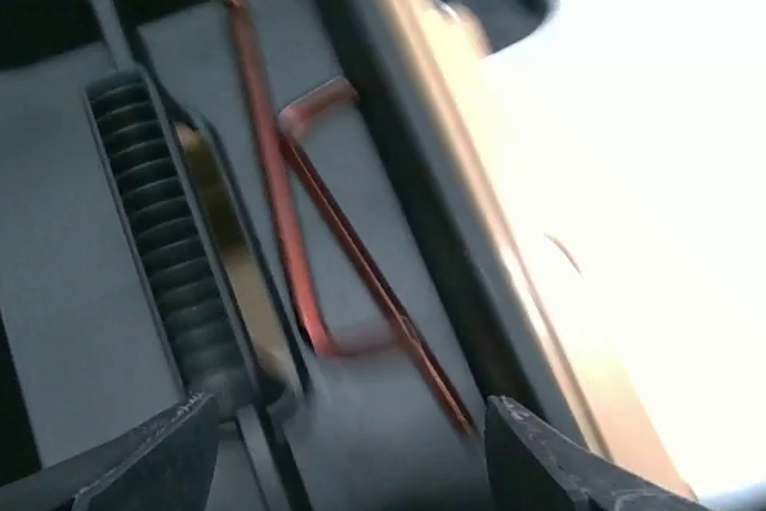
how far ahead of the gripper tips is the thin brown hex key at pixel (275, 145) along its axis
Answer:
0.146 m from the fingertips.
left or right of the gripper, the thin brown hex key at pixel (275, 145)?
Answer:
The answer is left.
